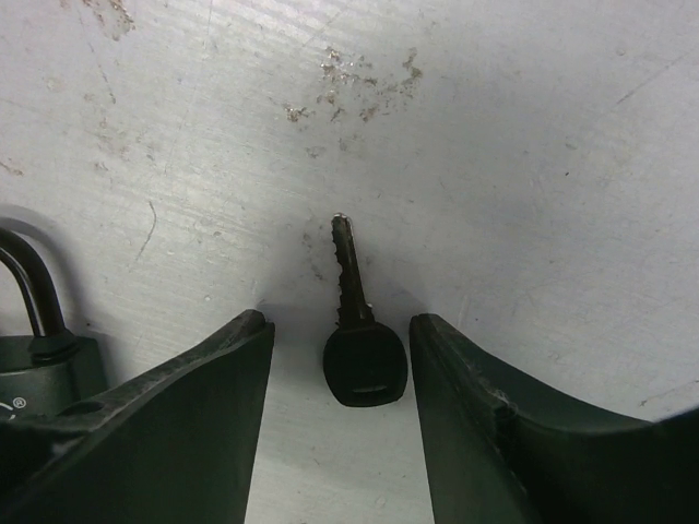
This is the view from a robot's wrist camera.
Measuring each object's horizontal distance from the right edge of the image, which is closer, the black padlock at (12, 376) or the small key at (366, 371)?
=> the small key
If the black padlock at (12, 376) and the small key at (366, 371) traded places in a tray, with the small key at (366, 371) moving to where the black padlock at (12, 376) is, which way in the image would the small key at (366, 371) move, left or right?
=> left
